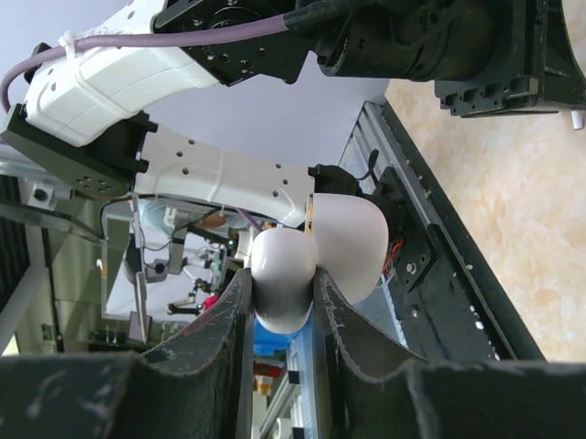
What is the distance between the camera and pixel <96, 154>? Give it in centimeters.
About 37.3 centimeters

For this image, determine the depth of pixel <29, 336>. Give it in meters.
About 4.376 meters

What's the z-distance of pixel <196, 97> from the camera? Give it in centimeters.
About 73.1 centimeters

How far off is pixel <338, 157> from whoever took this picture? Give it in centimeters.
About 83.6 centimeters

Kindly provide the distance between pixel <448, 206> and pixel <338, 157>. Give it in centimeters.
About 40.2 centimeters

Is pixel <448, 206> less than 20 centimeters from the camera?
No

